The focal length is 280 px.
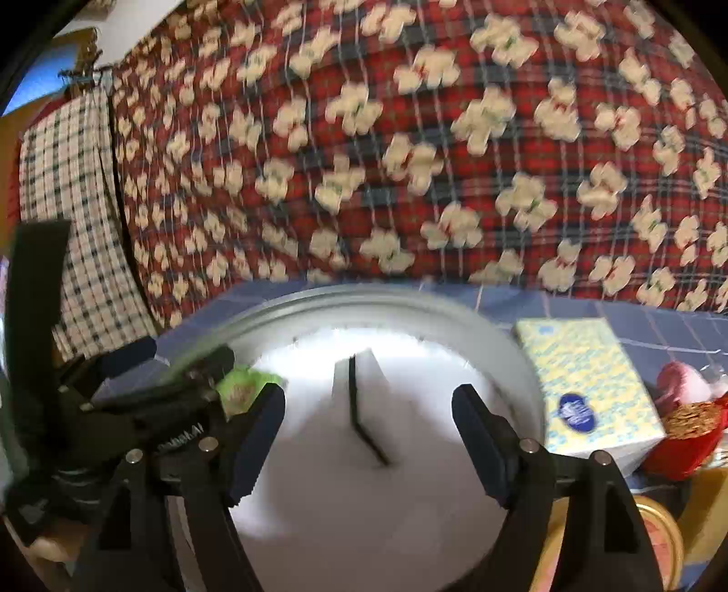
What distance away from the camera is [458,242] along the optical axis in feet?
1.109

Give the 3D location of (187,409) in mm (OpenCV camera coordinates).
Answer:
(-75, 40, 95)

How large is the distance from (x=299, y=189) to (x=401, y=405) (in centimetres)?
32.3

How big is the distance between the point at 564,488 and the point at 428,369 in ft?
0.589

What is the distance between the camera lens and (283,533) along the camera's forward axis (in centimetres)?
12.3

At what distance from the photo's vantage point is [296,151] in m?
0.334

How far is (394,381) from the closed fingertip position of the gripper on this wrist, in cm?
10.6

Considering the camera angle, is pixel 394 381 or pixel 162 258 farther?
pixel 162 258

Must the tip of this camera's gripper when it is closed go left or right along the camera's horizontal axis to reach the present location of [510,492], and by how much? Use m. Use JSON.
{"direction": "right", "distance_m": 0.039}

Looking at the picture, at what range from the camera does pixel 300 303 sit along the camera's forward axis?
0.896 ft

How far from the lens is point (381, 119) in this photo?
275 millimetres

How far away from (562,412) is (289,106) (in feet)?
1.452

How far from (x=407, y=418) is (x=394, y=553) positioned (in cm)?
10.1

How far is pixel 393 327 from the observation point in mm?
273

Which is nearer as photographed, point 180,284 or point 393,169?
point 393,169

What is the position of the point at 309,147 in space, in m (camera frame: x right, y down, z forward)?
(-0.079, -0.225, 0.325)

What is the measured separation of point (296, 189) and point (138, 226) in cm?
61.9

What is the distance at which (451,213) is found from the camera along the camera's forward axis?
0.317m

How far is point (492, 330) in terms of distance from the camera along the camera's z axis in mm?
179

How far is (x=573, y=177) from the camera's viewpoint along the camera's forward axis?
233mm

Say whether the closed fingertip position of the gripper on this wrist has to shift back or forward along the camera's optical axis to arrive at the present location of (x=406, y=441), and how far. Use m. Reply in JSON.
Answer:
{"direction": "forward", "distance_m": 0.048}

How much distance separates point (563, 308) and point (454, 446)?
24.4 centimetres

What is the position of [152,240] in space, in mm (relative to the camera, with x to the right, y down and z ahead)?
(-609, -209, 601)

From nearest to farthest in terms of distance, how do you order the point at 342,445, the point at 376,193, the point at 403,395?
the point at 342,445
the point at 403,395
the point at 376,193

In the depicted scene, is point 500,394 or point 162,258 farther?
point 162,258

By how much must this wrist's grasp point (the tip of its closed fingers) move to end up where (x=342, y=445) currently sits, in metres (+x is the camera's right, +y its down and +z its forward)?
(-0.019, 0.056, 0.052)

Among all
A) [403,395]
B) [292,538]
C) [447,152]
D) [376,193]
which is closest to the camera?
[292,538]
